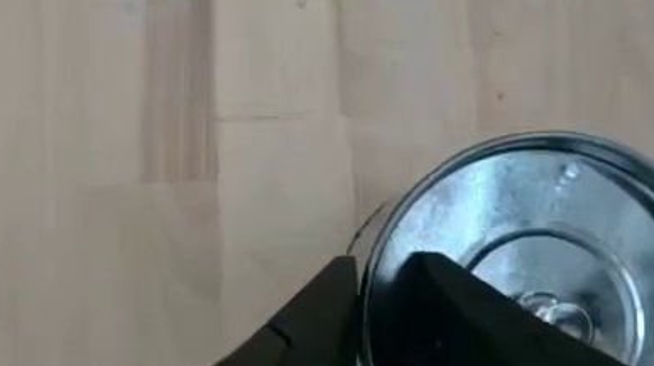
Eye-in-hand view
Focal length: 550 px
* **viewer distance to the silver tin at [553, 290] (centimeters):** 10.4
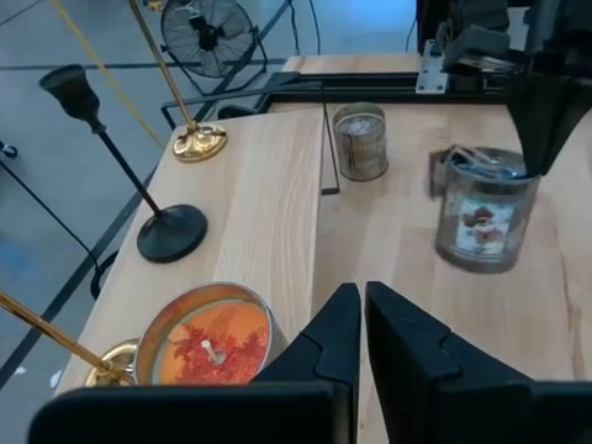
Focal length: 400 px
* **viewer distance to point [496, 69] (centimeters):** 32.3
